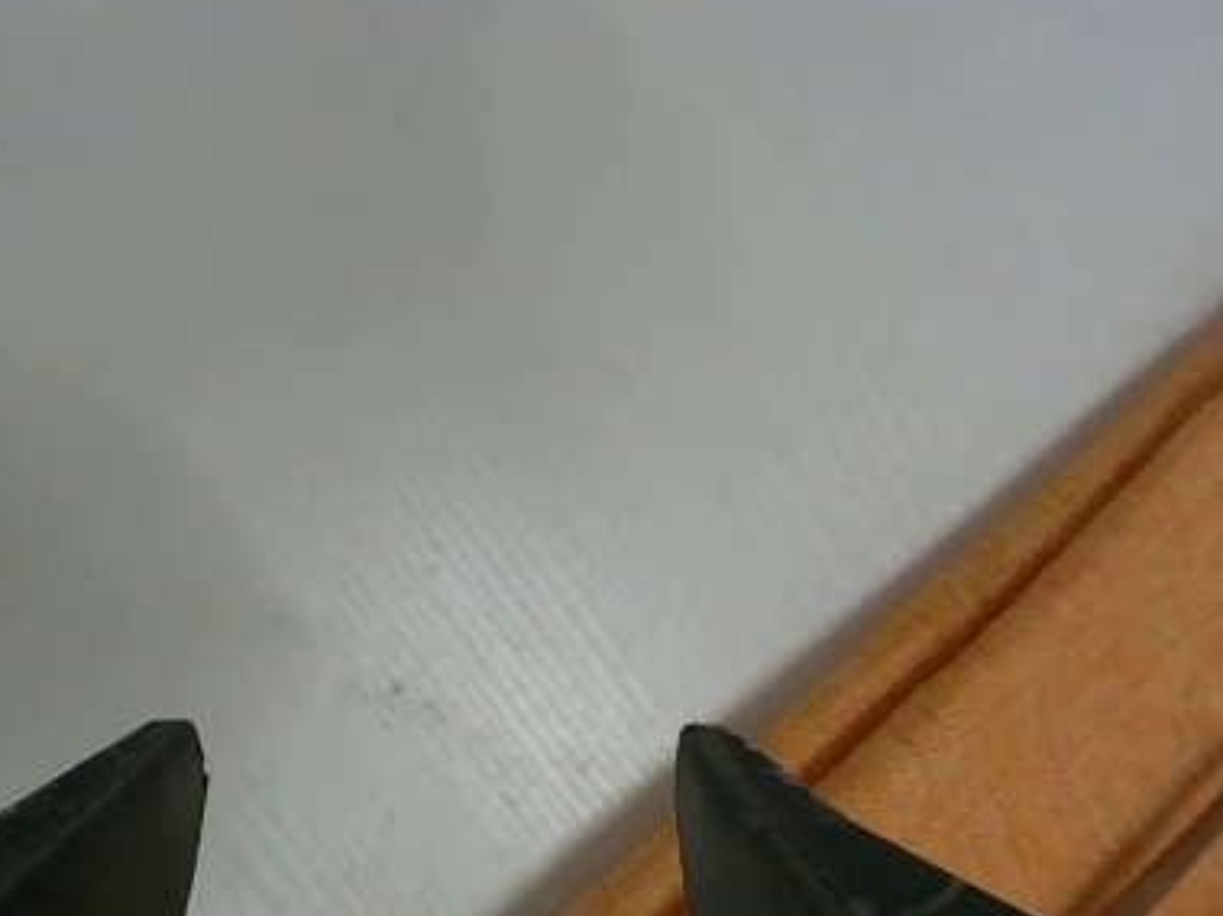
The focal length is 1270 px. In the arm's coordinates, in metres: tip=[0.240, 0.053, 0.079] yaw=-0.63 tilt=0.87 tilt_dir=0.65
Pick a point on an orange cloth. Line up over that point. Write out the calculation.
Orange cloth: at (1049, 694)
Spot straight below the gripper: (333, 665)
Offset right in the image: about 0.142 m
Offset up in the image: about -0.010 m
Image right, in the arm's axes = (cos(yaw), sin(yaw)) = (cos(-0.63), sin(-0.63)) = (0.808, -0.589)
Image up, in the arm's axes = (-sin(yaw), cos(yaw)) = (0.589, 0.808)
Move = offset right * image right + offset up * image up = 0.142 * (0.808, -0.589) + (-0.010) * (0.589, 0.808) = (0.109, -0.092) m
Target = tip + move = (0.240, 0.053) + (0.109, -0.092) = (0.349, -0.039) m
Distance to move = sqrt(0.109^2 + (-0.092)^2) = 0.143 m
Lined up already (within 0.02 m)? 0.143 >= 0.02, so no
